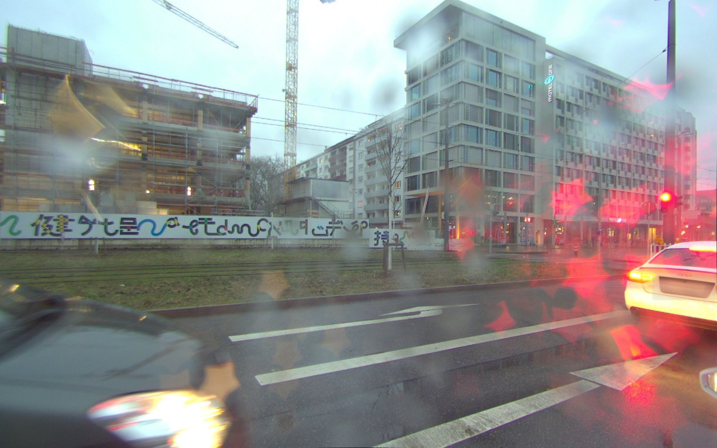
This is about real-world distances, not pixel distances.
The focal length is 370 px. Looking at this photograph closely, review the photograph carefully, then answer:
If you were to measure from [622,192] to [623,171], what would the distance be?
167 inches

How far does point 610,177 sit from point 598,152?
6316mm

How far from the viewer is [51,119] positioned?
3033 centimetres

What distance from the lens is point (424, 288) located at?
8.50 m

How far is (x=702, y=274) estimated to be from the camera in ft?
16.2

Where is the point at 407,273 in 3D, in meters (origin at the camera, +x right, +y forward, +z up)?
(1.46, 11.65, -1.41)

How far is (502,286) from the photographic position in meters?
9.41

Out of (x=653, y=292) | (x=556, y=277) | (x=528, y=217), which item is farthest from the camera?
(x=528, y=217)

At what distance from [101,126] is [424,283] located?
43256 millimetres

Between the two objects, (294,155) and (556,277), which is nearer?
(556,277)

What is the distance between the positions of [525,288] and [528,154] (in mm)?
61192

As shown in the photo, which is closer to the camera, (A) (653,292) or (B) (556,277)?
(A) (653,292)

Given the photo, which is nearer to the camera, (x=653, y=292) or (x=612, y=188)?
(x=653, y=292)

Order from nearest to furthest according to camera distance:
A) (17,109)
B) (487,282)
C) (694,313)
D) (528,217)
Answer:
(694,313) < (487,282) < (17,109) < (528,217)

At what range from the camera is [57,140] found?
35.4 metres

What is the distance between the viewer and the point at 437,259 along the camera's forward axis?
62.3ft

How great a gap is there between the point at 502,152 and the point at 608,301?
59.1m

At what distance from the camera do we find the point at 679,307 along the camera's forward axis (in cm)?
510

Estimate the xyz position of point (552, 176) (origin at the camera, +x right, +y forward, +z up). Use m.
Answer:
(32.86, 63.16, 8.34)

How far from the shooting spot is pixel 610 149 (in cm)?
7275

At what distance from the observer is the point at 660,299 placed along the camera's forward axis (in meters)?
5.27

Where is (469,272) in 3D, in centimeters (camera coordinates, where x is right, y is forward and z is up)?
(356, 1203, -143)

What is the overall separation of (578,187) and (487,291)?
70169 millimetres
